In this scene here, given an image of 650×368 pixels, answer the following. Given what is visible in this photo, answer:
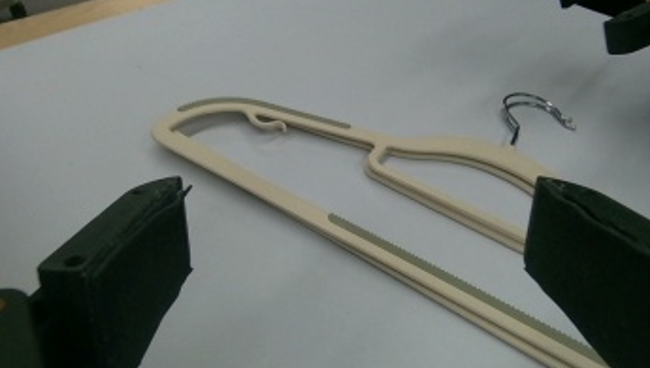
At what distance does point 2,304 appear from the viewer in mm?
62

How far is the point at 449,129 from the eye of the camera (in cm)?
30.7

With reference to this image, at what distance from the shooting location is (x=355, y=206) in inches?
9.86

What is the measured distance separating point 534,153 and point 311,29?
230mm

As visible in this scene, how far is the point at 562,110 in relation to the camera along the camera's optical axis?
331 mm

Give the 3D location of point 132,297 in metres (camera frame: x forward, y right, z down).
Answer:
(0.072, -0.034, 0.020)

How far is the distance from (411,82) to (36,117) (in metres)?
0.29

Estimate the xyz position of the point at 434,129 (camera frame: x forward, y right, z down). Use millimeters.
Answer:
(306, 81, -41)

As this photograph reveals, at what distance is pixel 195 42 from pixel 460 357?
326 millimetres

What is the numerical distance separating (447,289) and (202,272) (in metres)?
0.13

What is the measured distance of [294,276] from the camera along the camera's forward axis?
21.6cm

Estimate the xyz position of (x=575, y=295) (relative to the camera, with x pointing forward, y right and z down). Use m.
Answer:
(0.083, 0.050, 0.022)

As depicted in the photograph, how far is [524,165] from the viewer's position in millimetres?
280

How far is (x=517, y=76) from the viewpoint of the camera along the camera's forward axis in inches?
14.23

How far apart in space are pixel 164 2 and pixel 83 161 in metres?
0.23

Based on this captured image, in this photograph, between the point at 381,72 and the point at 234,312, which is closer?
the point at 234,312

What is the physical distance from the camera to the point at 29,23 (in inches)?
15.96

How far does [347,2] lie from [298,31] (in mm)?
85

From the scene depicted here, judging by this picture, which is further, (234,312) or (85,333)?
(234,312)

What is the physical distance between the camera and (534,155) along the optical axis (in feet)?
0.96

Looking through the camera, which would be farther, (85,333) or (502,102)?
(502,102)

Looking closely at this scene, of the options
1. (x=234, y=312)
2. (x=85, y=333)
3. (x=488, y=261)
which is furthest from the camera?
(x=488, y=261)

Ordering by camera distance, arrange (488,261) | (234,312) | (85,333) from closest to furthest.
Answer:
(85,333)
(234,312)
(488,261)
